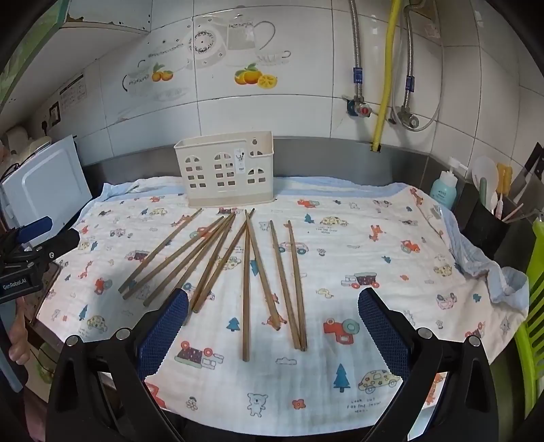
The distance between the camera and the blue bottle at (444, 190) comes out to 13.6 in.
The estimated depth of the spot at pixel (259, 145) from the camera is 16.4 in.
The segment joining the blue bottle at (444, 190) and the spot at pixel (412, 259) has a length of 8.1 in.
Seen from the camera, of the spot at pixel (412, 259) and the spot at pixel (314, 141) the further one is the spot at pixel (314, 141).
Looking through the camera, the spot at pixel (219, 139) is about 15.8 in away.
